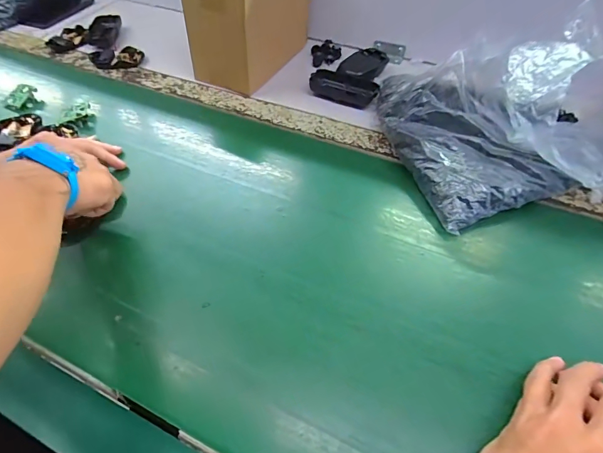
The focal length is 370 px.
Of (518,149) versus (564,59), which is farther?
(518,149)

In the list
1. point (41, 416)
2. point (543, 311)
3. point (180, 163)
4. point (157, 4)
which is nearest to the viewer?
point (41, 416)

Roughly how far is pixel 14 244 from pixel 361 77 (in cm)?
55.8

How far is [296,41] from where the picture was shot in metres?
0.723

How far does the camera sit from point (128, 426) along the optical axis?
0.300 meters

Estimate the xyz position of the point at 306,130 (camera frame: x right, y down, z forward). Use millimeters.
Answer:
(6, -146, 555)

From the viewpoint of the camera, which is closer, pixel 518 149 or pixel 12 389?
pixel 12 389

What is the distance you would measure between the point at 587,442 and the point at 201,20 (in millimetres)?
630

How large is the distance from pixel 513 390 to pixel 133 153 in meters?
0.526

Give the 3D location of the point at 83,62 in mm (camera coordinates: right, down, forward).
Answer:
(-412, -308, 659)

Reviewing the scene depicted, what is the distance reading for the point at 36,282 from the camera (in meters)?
0.210

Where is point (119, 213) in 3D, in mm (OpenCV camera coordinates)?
(-235, -17, 456)

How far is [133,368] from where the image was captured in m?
0.334

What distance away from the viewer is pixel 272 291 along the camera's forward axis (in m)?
0.386

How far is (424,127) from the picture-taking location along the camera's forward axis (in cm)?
49.7

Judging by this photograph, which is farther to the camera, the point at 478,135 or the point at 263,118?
the point at 263,118

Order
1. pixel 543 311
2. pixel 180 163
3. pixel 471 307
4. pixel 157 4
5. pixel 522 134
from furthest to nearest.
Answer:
pixel 157 4 > pixel 543 311 > pixel 180 163 > pixel 522 134 > pixel 471 307

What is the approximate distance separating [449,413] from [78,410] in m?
0.315

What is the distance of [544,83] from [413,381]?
0.329m

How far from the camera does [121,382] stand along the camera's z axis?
0.326 m

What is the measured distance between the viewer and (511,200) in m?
0.447

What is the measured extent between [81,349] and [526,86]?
52.2 centimetres

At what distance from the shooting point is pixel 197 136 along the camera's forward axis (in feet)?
1.765
